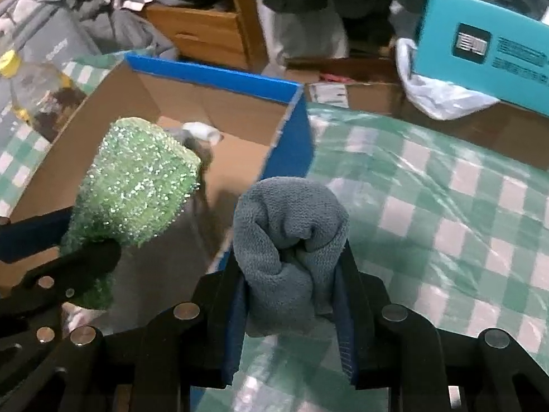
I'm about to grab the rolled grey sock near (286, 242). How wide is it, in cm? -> roughly 3.2 cm
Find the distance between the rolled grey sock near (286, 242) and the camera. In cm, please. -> roughly 10.4 cm
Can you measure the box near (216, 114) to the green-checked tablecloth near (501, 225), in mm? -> roughly 323 mm
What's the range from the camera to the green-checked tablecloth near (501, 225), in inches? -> roughly 11.7 in
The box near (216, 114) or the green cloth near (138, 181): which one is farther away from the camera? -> the box
